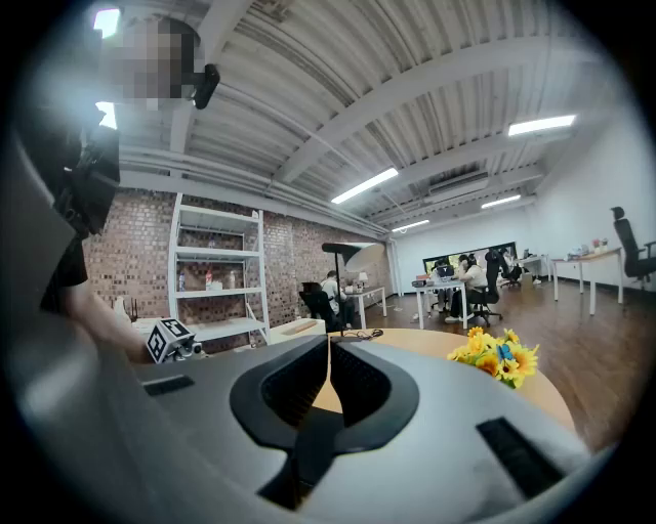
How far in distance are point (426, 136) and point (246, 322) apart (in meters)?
3.812

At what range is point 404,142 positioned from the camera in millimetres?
2045

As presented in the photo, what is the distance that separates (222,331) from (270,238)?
1.711 meters

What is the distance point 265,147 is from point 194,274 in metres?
2.106

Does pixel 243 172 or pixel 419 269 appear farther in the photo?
pixel 419 269

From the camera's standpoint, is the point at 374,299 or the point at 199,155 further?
the point at 374,299

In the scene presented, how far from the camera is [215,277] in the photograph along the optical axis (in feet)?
6.196

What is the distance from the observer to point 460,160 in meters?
2.000

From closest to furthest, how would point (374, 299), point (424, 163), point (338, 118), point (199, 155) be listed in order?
1. point (338, 118)
2. point (199, 155)
3. point (424, 163)
4. point (374, 299)

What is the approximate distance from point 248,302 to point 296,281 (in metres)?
0.959

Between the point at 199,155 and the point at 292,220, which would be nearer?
the point at 199,155

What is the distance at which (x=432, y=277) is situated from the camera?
2.517 meters

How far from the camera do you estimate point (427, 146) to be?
2069 millimetres

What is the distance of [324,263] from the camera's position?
3.534 m

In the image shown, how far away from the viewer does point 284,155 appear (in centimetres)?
218.7

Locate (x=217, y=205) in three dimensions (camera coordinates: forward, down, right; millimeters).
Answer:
(2112, -873, -1784)

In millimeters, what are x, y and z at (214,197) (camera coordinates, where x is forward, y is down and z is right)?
(2056, -999, -1822)

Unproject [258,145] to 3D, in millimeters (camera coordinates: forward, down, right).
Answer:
(1904, -1705, -1048)

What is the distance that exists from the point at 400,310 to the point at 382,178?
3120 mm

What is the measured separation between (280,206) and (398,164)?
2481mm

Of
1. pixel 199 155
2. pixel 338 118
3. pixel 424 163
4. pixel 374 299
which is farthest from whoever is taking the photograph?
pixel 374 299

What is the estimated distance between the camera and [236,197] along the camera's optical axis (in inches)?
91.44

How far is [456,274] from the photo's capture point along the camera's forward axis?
7.152 ft
